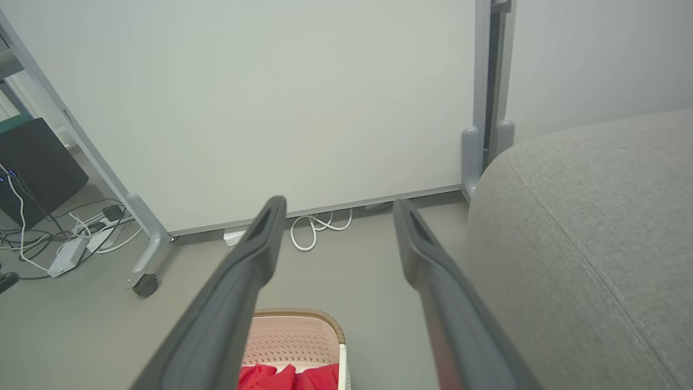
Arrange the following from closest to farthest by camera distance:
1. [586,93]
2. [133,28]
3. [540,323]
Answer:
[540,323]
[133,28]
[586,93]

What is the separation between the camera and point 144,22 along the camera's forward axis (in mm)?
517

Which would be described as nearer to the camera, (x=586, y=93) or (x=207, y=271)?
(x=586, y=93)

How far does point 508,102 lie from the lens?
2.002 feet

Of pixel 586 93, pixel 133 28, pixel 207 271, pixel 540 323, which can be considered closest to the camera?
pixel 540 323

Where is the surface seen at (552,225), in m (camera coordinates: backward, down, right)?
(-0.257, 0.029, 0.196)

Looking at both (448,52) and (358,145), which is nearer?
(448,52)

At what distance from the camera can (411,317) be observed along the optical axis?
21.98 inches

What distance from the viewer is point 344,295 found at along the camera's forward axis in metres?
0.633

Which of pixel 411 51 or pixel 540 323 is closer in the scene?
pixel 540 323

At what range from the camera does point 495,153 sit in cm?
67.6

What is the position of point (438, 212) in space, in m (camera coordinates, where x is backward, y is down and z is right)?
(-0.788, 0.051, 0.266)

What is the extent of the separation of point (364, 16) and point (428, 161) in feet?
1.196

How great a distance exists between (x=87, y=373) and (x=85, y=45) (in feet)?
2.468

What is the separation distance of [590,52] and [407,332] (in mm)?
683

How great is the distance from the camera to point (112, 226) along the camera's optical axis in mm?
1099

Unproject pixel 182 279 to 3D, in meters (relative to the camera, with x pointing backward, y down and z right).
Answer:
(-0.784, 0.249, -0.484)

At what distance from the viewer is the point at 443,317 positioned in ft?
0.215

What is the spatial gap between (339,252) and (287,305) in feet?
0.626

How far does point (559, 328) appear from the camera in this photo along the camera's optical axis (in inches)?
8.66

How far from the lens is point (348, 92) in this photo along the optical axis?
1.961ft

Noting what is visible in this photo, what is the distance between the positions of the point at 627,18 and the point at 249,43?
0.753 metres

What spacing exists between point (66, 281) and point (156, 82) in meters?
0.852
